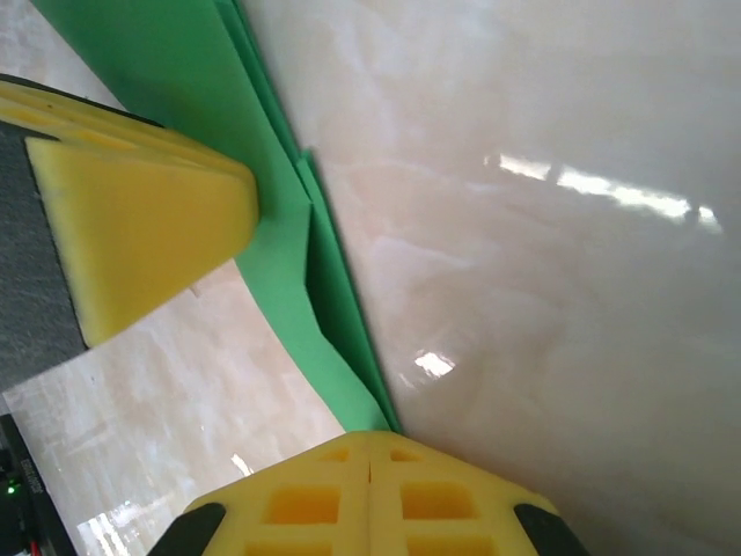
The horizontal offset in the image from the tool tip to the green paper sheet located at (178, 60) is 4.8 cm to the left.
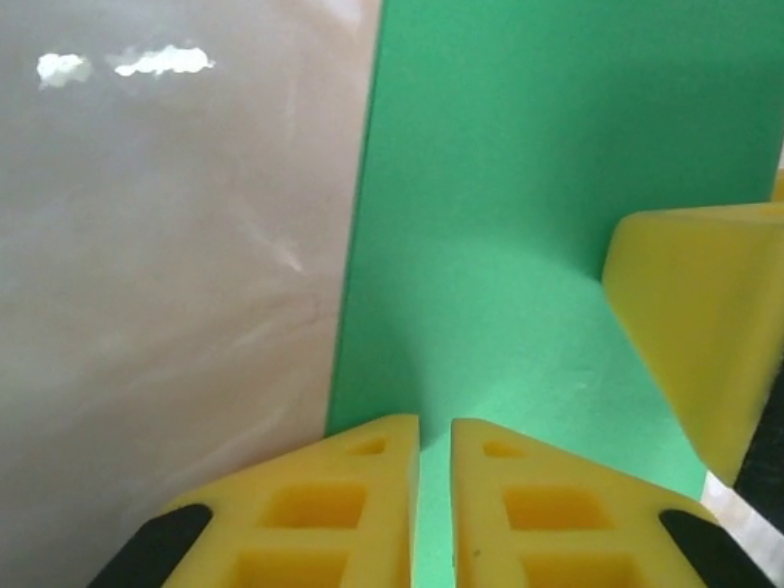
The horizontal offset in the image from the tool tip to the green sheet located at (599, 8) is 2.5 cm to the right.
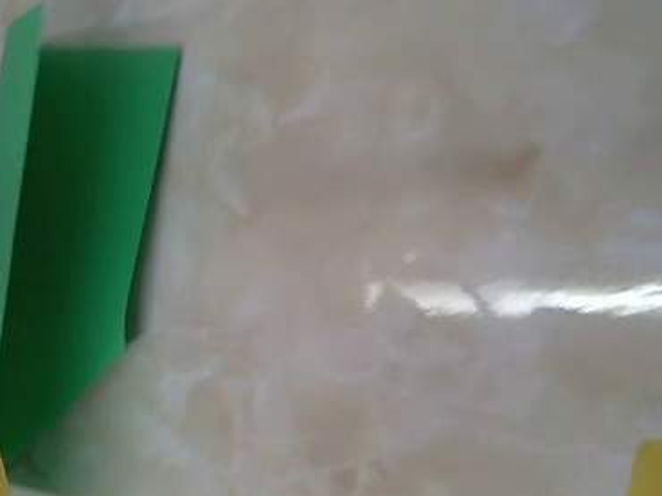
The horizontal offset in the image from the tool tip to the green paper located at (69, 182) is 8.8 cm to the left.
